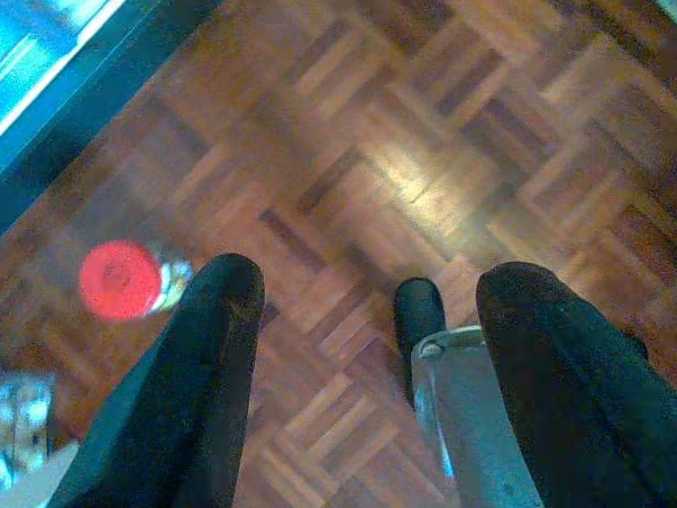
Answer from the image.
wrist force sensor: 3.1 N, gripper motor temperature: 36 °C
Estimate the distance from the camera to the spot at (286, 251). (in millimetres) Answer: Roughly 664 millimetres
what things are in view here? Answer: i can see a wood parquet floor, a container with a red lid, a grey metallic-looking object, something blue in the corner and the dark gripper fingers.
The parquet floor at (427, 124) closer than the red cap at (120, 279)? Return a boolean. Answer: False
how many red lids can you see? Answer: there's just one red lid.
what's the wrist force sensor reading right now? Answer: 3.1 N
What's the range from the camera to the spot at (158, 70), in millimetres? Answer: Roughly 666 millimetres
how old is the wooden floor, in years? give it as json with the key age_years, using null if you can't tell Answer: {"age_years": null}
